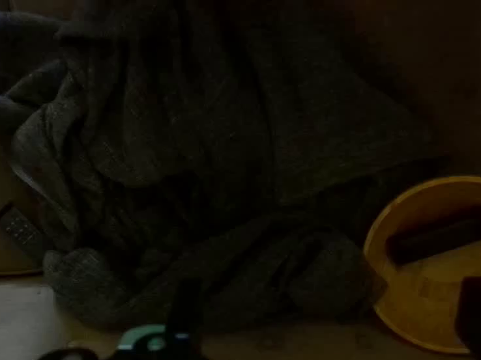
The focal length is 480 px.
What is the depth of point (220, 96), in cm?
66.0
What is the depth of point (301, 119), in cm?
70.3
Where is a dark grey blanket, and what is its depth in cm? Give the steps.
Pixel: (216, 157)
Edge pixels: (12, 165), (431, 165)
Apparent span = 431 - 12 = 419 px
True span: about 66.2 cm
Distance = focal length * true span / apparent span = 480 * 66.2 / 419 = 75.8 cm
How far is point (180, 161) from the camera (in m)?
0.715
